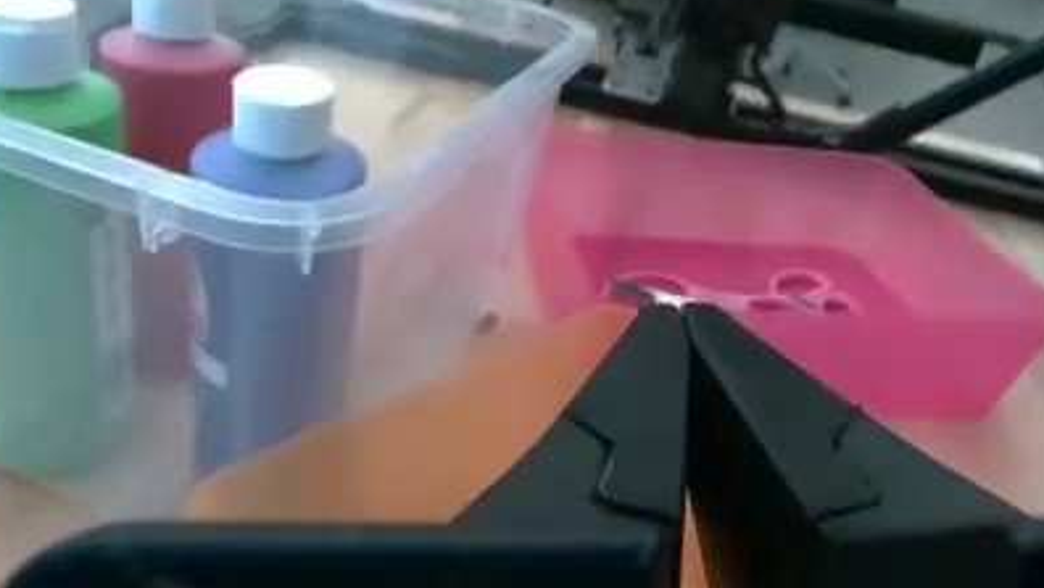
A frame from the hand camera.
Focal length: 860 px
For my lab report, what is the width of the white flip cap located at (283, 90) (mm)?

roughly 26 millimetres

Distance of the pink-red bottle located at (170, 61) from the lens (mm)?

roughly 296 millimetres

